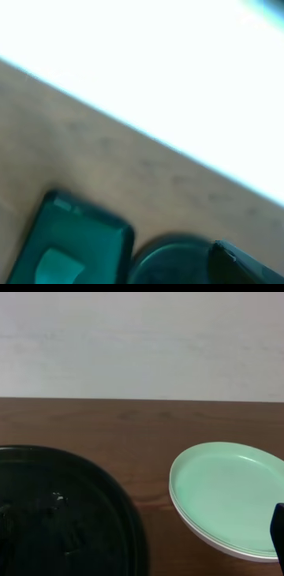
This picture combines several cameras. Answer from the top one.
Q: From the wrist camera, does the sponge at (56, 275) show up left or right of the gripper?
A: Left.
Q: gripper pushed 20 cm where it points... still short of the sponge at (56, 275)?
A: Yep.
